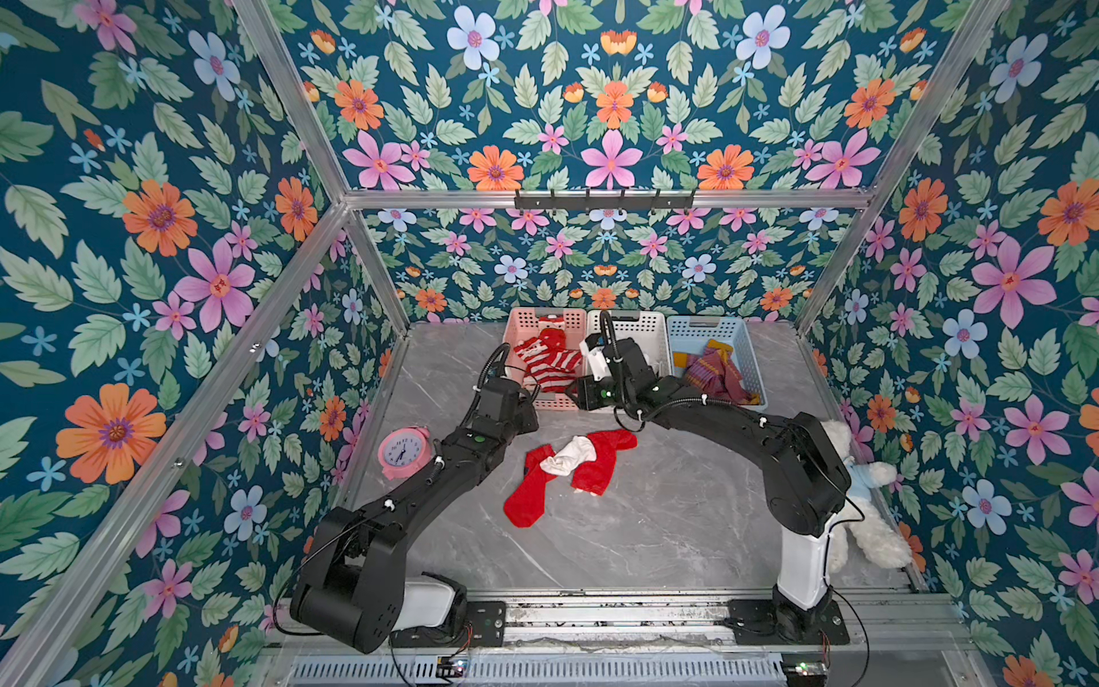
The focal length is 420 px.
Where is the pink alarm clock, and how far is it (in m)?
(400, 449), 0.943 m
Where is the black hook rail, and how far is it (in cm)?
(686, 204), 93.7 cm
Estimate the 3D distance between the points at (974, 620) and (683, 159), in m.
1.02
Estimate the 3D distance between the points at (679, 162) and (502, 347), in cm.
57.0
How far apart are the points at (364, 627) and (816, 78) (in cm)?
108.3
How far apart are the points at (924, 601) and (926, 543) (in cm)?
10.9
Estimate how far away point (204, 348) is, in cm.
63.3
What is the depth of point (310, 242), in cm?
83.7
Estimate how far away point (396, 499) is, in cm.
49.0
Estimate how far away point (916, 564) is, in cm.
86.0
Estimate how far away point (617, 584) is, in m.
0.80
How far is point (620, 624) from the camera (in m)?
0.76
